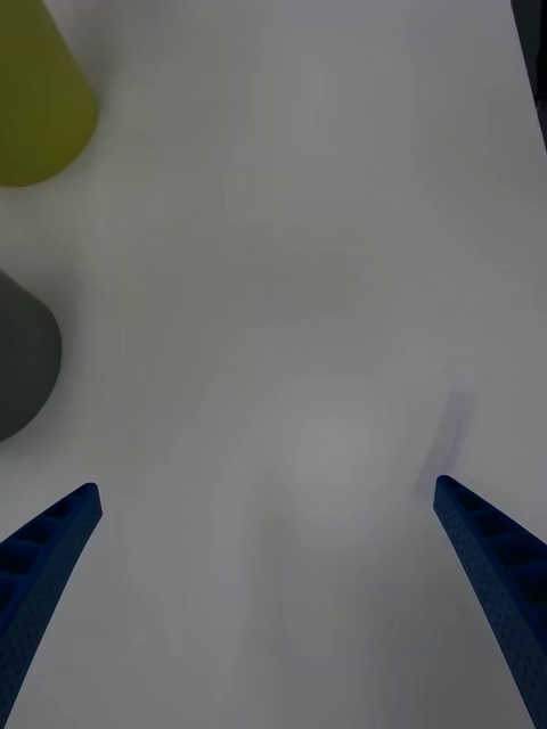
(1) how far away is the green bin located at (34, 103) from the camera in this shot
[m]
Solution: Roughly 0.419 m.
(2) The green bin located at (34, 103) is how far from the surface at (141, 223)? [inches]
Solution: The distance is about 5.7 in.
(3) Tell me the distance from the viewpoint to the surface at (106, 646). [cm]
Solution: Roughly 33.0 cm from the viewpoint.
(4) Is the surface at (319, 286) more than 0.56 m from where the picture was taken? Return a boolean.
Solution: false
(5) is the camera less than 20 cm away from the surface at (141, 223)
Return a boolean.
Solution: false
